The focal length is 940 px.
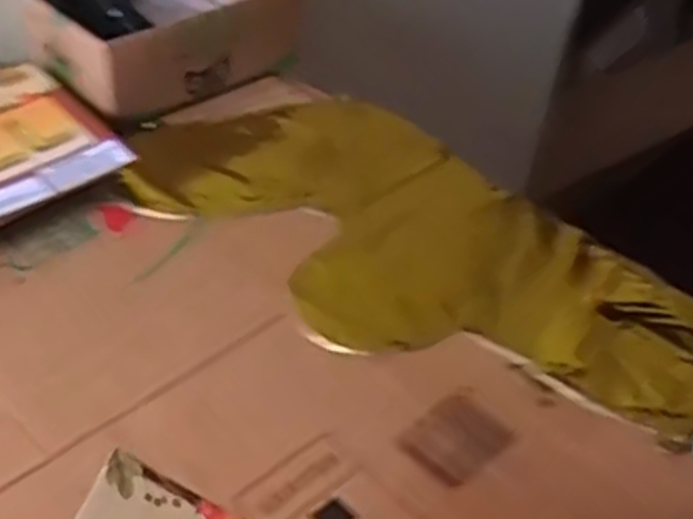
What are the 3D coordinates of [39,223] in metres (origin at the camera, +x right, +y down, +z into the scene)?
(-0.201, -0.024, 0.599)

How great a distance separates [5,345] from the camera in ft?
1.691

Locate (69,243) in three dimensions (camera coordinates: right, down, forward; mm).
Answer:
(-178, -11, 588)

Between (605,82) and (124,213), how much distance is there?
162.4cm

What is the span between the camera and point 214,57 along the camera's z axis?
71.8 cm

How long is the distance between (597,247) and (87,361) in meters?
0.334

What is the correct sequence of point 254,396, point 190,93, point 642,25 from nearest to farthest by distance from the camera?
point 254,396 → point 190,93 → point 642,25

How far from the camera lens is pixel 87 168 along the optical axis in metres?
0.603

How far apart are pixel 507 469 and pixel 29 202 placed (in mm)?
327

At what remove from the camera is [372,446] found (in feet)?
1.606

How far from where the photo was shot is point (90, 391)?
0.495 meters

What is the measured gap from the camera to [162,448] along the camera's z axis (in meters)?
0.464

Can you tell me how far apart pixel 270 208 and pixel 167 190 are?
0.073m

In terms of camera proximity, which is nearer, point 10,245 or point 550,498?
point 550,498

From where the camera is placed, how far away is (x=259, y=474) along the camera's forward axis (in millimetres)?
468

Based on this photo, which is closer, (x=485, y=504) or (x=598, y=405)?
(x=485, y=504)

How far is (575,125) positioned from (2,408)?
5.975 ft

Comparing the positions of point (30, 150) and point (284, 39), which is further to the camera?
point (284, 39)

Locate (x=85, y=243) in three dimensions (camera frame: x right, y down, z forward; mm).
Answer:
(-168, -11, 591)

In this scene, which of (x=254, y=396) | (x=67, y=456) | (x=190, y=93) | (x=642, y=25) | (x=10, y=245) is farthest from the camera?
(x=642, y=25)

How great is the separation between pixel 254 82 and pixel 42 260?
0.256 meters

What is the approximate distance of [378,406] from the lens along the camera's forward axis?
1.668ft

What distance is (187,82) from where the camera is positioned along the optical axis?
0.718 meters
